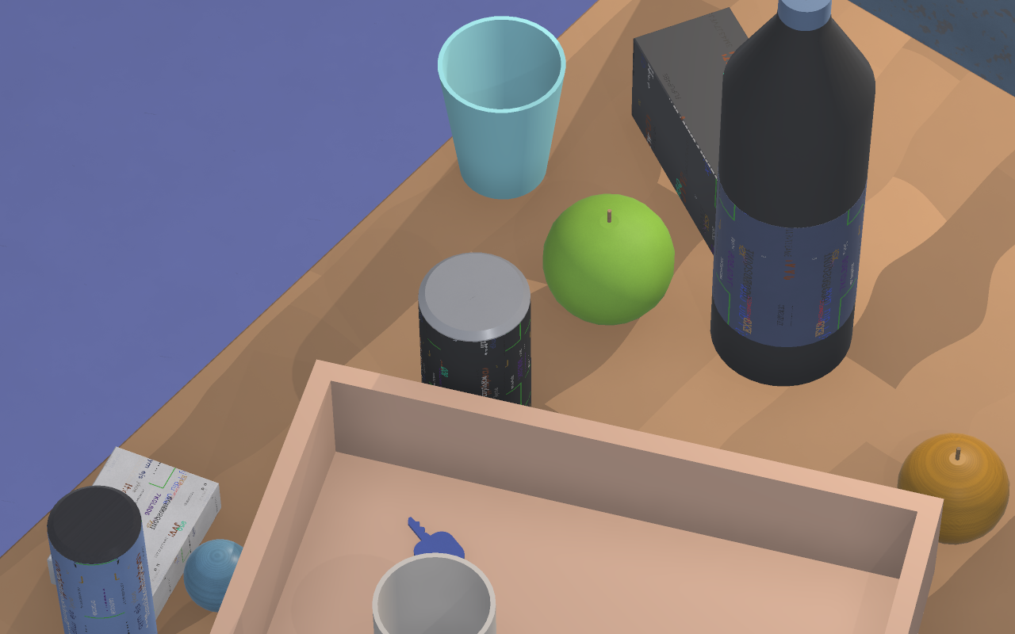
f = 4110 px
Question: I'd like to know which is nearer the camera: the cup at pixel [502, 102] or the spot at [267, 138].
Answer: the cup at pixel [502, 102]

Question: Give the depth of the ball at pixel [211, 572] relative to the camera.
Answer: 2.39 m

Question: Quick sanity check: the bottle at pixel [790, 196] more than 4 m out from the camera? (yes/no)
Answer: no

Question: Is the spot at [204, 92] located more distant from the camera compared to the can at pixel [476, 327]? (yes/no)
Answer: yes

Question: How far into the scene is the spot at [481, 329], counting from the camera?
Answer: 2.40 m

